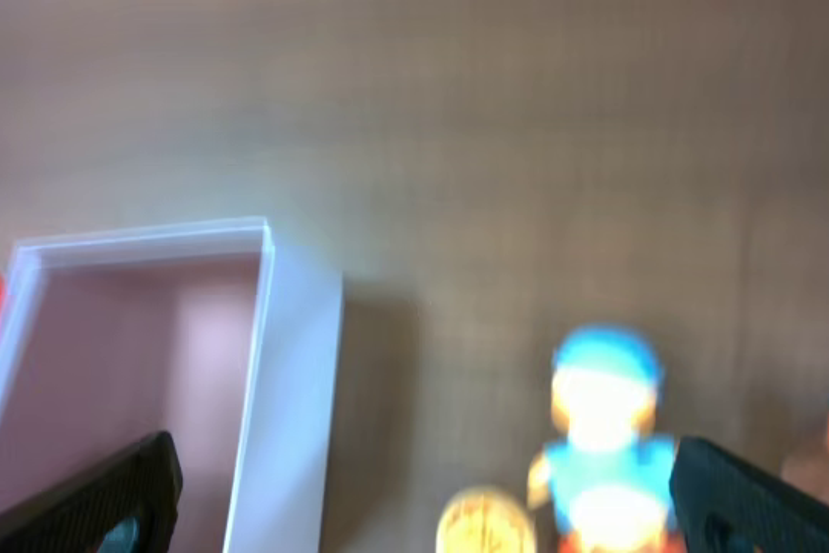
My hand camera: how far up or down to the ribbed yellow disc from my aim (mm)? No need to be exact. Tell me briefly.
Around 151 millimeters down, I think.
